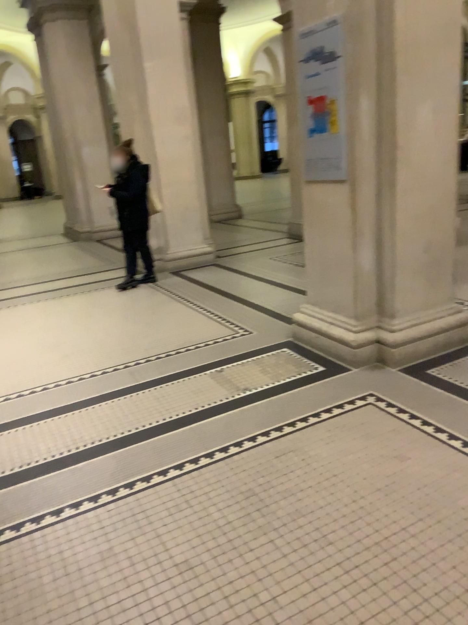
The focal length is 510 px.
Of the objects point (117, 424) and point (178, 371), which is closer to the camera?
point (117, 424)

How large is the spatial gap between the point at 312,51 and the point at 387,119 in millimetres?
656

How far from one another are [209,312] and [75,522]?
2.77 metres

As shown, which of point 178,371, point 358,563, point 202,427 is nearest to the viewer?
point 358,563

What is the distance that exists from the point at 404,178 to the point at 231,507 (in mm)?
2146

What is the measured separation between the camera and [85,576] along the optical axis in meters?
1.83

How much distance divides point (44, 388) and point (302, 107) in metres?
2.53

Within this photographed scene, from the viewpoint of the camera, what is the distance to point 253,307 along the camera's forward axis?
4738 mm

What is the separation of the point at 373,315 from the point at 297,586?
203 cm

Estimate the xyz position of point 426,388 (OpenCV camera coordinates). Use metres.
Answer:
(1.12, 0.47, 2.97)

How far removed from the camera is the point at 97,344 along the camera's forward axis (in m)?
4.21

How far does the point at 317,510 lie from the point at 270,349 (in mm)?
1781

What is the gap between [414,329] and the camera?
10.9 feet

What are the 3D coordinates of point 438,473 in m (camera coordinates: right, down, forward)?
(0.88, 0.72, 2.19)

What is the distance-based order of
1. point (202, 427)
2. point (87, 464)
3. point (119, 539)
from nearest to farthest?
point (119, 539) → point (87, 464) → point (202, 427)

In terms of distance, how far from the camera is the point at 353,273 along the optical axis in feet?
11.0

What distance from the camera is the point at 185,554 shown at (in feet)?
6.20

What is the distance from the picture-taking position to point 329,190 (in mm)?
3340

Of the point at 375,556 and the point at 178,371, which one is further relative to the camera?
the point at 178,371

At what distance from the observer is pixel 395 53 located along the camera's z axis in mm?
2889

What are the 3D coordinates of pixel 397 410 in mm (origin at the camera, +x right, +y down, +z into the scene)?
(880, 559, 2756)

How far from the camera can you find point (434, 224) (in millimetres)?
3199
